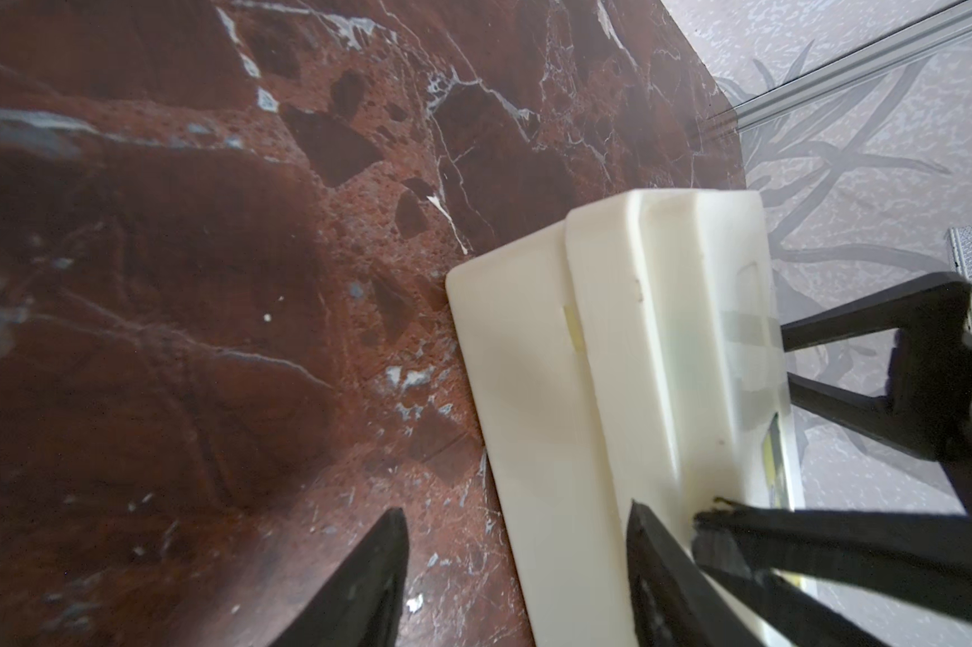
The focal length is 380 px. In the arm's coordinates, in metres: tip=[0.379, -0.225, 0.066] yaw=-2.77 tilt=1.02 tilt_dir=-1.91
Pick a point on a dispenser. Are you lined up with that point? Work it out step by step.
Dispenser: pixel (562, 386)
Going straight down, the gripper lands at: (405, 493)
Error right in the picture: about 0.021 m
Error up in the picture: about 0.033 m
Picture right, in the arm's axes = (cos(yaw), sin(yaw)) = (cos(-2.77), sin(-2.77)) = (-0.932, -0.363)
Picture up, in the arm's axes = (-sin(yaw), cos(yaw)) = (0.363, -0.932)
Move = error right * picture right + error up * picture up = 0.021 * (-0.932, -0.363) + 0.033 * (0.363, -0.932) = (-0.008, -0.038) m
New position = tip + move = (0.379, -0.225) + (-0.008, -0.038) = (0.371, -0.263) m
Length of the move = sqrt((-0.008)^2 + (-0.038)^2) = 0.039 m
Lined up (within 0.02 m)? 0.039 >= 0.02, so no
